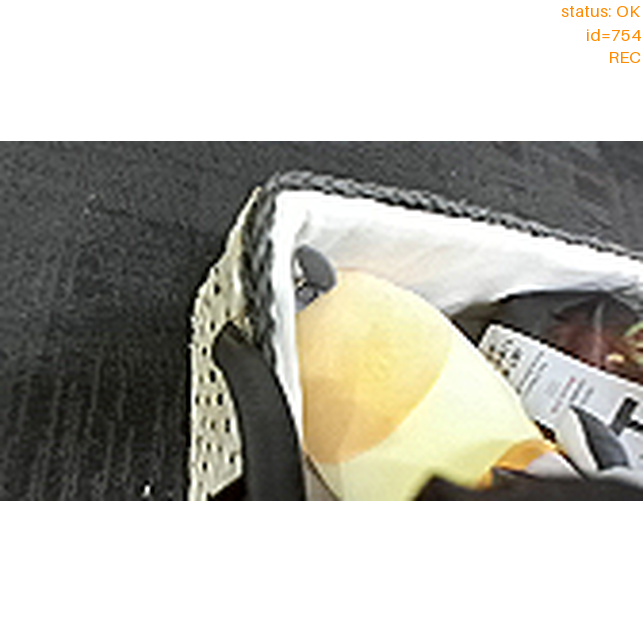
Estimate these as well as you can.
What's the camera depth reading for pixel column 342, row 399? Close to 0.20 metres.
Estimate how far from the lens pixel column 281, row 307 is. Estimated at 0.14 metres.
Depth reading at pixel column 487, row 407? It's 0.20 metres away.
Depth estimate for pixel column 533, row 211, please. Close to 0.57 metres.
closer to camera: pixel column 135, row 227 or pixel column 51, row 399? Pixel column 51, row 399.
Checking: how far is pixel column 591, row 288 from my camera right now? Around 0.30 metres.
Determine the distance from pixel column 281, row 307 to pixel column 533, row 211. They're about 0.60 metres apart.
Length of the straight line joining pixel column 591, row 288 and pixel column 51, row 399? Best guess: 0.44 metres.
